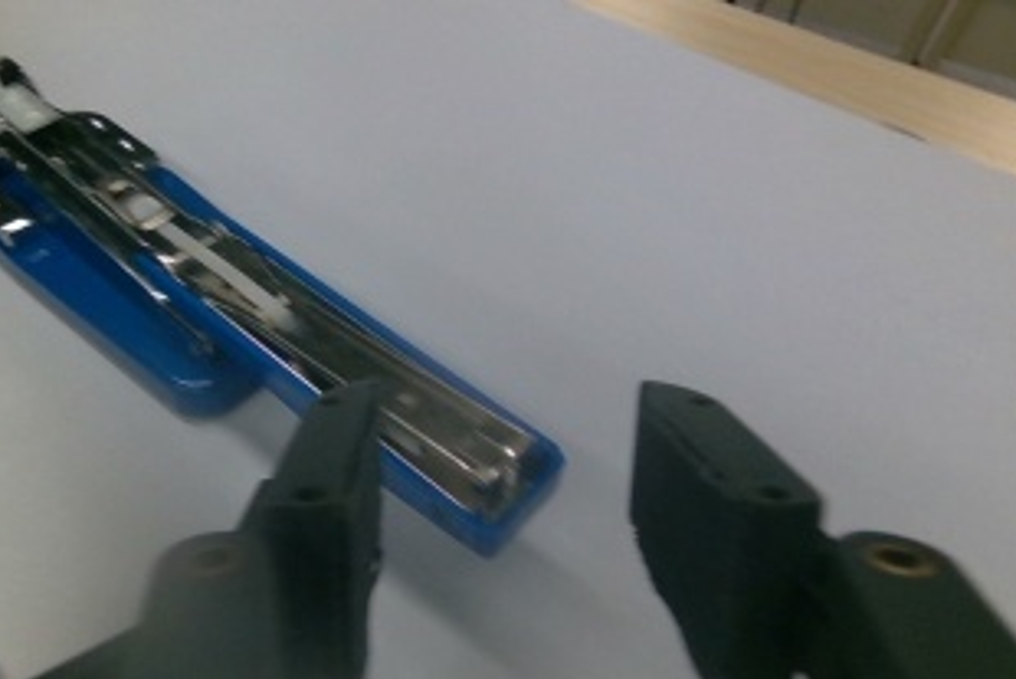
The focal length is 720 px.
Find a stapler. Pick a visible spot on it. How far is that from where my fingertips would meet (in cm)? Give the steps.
Where the fingertips would meet: pixel (501, 434), depth ≈ 11.2 cm
Stapler: pixel (247, 329), depth ≈ 15.9 cm
Forward = object depth - fingertip depth = 15.9 - 11.2 = 4.7 cm
Right of the fingertips ≈ -5.3 cm
Down from the fingertips ≈ -2.1 cm
Distance = √(forward² + right² + down²) = √(4.7² + (-5.3)² + (-2.1)²) = 7.4 cm
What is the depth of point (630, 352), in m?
0.199
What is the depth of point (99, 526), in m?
0.164
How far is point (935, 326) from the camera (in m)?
0.206
